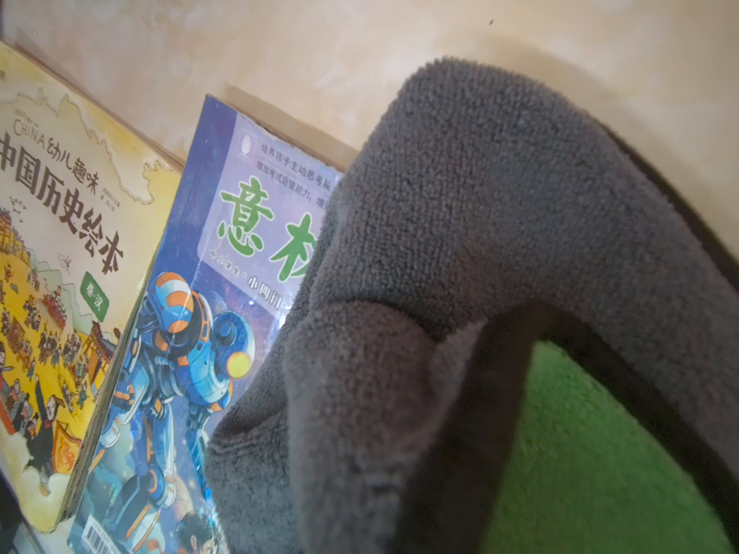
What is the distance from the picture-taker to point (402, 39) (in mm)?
109

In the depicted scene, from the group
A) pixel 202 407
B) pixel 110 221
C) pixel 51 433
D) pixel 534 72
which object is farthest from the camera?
pixel 51 433

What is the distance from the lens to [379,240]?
7.6 cm

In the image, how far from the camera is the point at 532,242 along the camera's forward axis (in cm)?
7.7

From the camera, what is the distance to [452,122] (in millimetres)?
76

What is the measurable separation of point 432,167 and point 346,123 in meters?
0.057

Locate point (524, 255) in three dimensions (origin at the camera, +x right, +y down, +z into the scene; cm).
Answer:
(3.9, -0.5, 7.7)

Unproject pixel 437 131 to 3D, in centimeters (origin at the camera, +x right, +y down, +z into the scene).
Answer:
(1.7, -3.4, 7.7)

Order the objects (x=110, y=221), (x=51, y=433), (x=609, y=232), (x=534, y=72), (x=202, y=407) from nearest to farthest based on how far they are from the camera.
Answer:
(x=609, y=232), (x=534, y=72), (x=202, y=407), (x=110, y=221), (x=51, y=433)

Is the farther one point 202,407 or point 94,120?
point 94,120

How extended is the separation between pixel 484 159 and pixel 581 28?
5.5 centimetres

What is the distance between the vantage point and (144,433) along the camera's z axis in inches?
6.51

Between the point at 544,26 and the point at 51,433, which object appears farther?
the point at 51,433

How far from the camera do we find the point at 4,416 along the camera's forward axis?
0.218 m

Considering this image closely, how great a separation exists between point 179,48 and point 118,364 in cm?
15.9

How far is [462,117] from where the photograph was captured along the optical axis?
76 mm

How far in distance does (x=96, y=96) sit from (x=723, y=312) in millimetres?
276

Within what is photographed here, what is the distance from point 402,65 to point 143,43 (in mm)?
142

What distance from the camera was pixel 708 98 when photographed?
82mm

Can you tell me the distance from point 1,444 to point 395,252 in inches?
12.83

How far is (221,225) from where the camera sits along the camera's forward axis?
5.44 inches

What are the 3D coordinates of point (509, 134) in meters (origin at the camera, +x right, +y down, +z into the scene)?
(0.034, -0.033, 0.076)

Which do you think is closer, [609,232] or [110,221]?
[609,232]
